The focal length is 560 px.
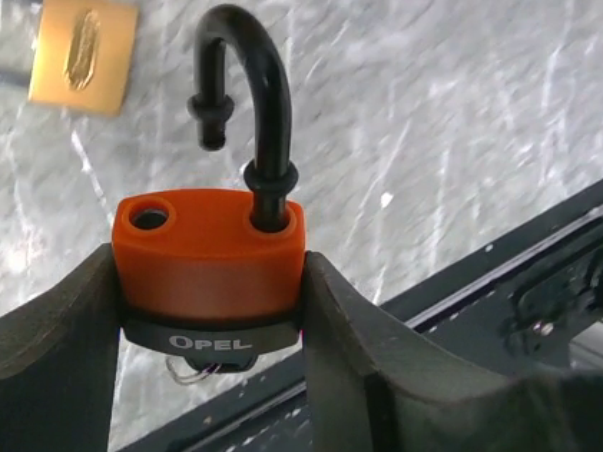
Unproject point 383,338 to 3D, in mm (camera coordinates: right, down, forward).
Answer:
(13, 18, 91)

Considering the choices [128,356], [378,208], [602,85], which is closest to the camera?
[128,356]

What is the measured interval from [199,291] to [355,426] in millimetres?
52

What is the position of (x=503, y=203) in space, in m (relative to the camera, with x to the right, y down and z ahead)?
(0.152, -0.017, 0.442)

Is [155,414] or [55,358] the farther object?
[155,414]

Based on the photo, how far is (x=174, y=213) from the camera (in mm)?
121

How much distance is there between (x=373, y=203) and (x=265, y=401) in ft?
0.502

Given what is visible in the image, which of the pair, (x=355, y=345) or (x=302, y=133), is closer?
(x=355, y=345)

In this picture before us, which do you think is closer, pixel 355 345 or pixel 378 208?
pixel 355 345

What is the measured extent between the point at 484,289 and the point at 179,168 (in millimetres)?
268

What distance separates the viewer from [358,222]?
382 millimetres

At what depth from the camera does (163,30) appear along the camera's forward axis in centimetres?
29.0

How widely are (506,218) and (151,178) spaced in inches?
10.97

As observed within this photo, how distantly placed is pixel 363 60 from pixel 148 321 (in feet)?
0.877

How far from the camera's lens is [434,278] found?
43.0 centimetres

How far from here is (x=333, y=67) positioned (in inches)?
13.53

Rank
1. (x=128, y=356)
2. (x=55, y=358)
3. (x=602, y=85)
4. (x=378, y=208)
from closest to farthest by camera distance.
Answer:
(x=55, y=358)
(x=128, y=356)
(x=378, y=208)
(x=602, y=85)

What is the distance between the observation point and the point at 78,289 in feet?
0.350

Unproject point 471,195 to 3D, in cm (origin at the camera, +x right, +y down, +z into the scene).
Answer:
(12.4, -2.3, 42.4)

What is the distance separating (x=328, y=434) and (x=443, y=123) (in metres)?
0.325

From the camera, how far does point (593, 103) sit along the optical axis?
461 mm

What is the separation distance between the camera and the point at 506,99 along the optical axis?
417 mm

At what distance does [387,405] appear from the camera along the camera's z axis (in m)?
0.064
